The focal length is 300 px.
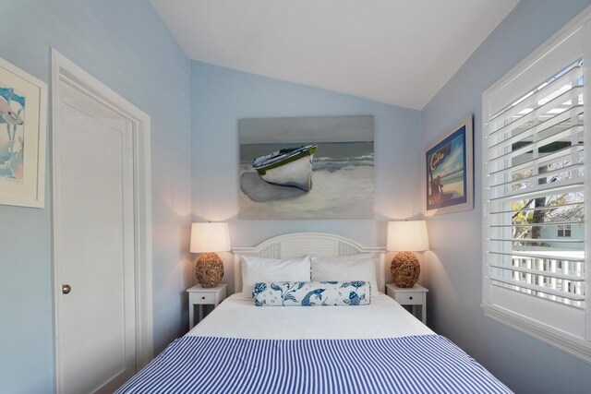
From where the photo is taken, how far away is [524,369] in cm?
154

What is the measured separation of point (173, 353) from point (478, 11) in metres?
2.47

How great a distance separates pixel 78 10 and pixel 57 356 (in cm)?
169

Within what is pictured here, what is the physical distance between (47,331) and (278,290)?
1.43 meters

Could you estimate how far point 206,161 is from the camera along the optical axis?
120 inches

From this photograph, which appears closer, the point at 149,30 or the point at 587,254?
the point at 587,254

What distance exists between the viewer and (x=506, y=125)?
171 cm

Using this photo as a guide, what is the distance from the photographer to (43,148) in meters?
1.27

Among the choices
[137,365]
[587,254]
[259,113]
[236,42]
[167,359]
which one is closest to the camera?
[587,254]

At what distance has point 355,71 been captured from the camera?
8.43 ft

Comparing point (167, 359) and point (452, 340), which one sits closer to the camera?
point (167, 359)

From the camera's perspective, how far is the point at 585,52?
45.9 inches

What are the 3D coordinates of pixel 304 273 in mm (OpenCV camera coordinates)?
(77, 670, 2590)

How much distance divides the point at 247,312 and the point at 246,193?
3.99ft

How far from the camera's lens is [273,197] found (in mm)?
2980

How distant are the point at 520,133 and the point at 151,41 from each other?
2520mm

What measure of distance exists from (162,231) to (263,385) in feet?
5.39

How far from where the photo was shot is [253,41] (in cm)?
251

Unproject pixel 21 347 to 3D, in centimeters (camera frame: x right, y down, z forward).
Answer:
(-108, 59, 117)

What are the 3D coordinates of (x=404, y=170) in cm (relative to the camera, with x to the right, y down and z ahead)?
(110, -27, 299)

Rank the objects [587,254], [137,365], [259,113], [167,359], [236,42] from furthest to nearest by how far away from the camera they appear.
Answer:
[259,113]
[236,42]
[137,365]
[167,359]
[587,254]

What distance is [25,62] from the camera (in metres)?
1.21

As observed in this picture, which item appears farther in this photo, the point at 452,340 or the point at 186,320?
the point at 186,320
